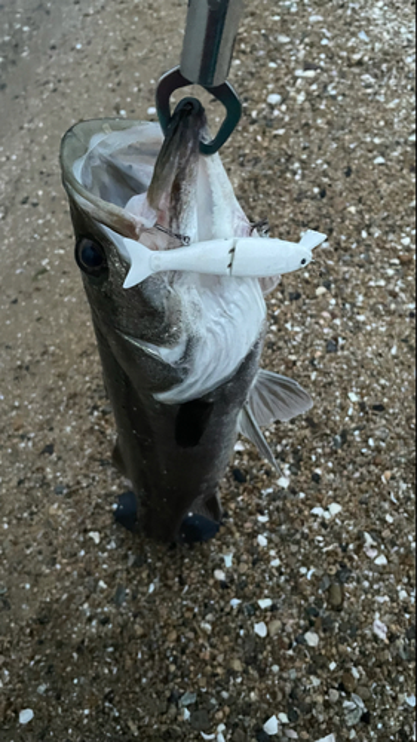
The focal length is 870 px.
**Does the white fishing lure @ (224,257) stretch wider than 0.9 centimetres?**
yes

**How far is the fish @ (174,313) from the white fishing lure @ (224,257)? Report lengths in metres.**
0.058 metres

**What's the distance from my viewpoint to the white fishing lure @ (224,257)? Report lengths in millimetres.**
Somewhere near 530 millimetres.

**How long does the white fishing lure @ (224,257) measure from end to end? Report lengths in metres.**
About 0.119 metres.

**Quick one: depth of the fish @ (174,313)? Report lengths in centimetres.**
Looks like 56.5 centimetres.

